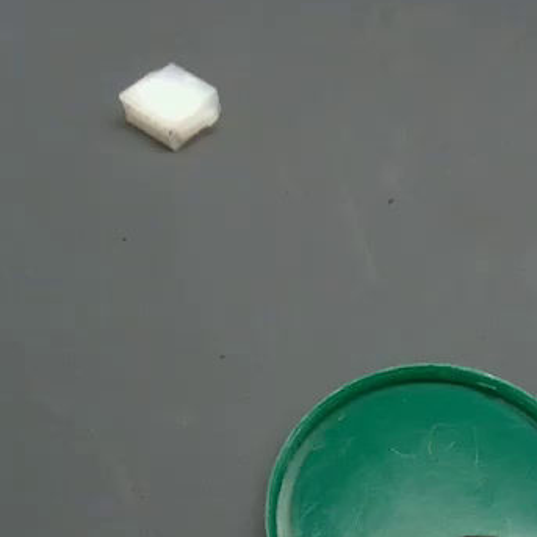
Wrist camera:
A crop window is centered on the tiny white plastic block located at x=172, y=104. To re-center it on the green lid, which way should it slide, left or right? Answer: right
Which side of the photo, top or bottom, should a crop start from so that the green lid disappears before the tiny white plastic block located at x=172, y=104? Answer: bottom
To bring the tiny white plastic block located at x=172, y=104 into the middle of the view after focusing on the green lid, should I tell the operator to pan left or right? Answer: left
